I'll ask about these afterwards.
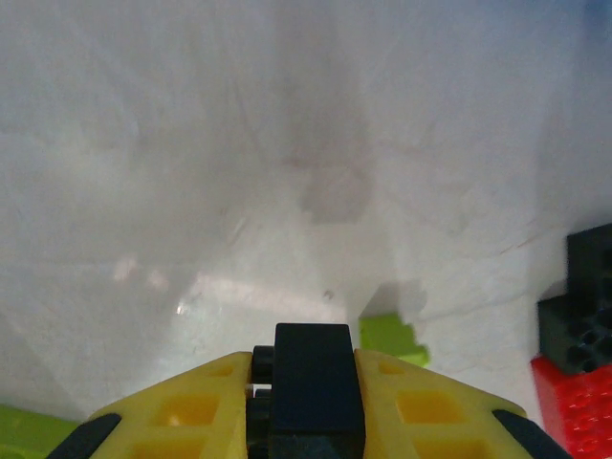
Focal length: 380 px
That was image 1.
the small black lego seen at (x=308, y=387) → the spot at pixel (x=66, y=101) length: 0.132 m
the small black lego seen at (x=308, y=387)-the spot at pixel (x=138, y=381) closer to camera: the small black lego seen at (x=308, y=387)
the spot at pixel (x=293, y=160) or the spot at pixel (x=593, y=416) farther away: the spot at pixel (x=593, y=416)
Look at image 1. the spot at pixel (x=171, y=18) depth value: 0.132 m
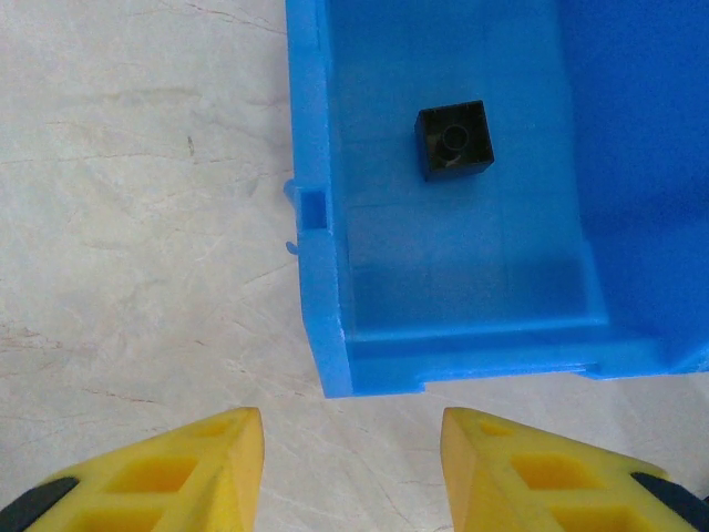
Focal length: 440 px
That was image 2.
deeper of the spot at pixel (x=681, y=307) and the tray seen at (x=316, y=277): the spot at pixel (x=681, y=307)
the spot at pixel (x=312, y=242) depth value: 0.128 m
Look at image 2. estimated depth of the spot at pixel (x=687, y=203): 0.160 m
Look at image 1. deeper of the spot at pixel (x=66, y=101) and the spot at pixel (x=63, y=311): the spot at pixel (x=63, y=311)
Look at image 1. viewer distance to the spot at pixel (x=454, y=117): 0.153 m
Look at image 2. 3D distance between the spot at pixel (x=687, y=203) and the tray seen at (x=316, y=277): 0.142 m
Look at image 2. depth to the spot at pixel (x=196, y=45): 0.241 m
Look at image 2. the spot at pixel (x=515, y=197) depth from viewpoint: 0.231 m
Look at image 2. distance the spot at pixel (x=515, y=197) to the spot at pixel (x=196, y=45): 0.195 m
